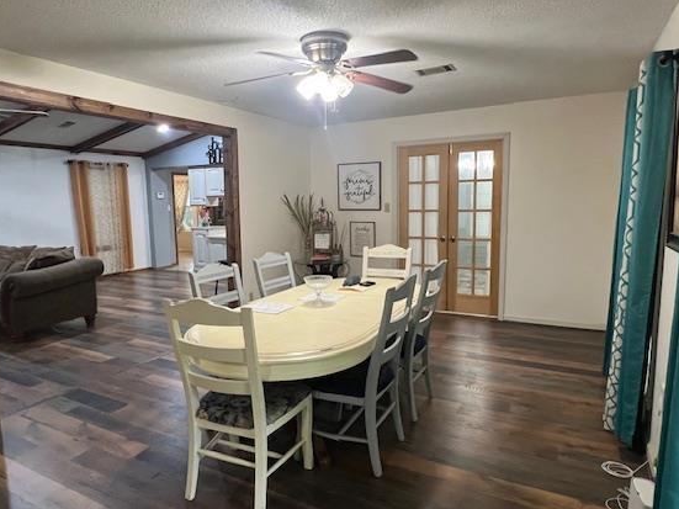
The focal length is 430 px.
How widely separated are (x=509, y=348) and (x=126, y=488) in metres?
3.21

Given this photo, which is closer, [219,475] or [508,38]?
[219,475]

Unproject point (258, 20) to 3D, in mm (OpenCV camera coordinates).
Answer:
(-435, -1249, 2273)

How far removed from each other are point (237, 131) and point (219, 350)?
326 cm

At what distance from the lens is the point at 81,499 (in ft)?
6.49

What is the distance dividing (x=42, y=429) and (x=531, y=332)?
166 inches

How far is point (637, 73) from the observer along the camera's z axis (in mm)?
3485

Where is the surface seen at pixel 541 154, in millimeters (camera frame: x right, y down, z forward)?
(2077, -1028, 4479)

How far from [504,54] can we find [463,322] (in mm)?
2813

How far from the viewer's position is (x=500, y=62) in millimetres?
3109

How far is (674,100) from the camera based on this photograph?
209cm

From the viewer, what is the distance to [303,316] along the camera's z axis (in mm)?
2386

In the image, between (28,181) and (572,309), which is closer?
(572,309)

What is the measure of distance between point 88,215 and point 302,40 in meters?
6.48

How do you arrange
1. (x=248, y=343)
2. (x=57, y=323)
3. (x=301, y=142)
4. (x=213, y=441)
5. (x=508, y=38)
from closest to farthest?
(x=248, y=343)
(x=213, y=441)
(x=508, y=38)
(x=57, y=323)
(x=301, y=142)

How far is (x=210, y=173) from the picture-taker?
7.83 meters

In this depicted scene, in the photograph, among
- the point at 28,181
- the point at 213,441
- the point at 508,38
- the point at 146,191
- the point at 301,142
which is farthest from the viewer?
the point at 146,191

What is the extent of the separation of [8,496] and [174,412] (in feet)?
3.10

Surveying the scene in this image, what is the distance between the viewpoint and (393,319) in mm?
2201

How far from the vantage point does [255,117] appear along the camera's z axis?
472 cm

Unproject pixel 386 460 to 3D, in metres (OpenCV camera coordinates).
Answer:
(0.25, 1.09, 2.28)

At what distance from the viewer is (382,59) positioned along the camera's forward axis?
2.32 metres

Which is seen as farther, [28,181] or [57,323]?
[28,181]
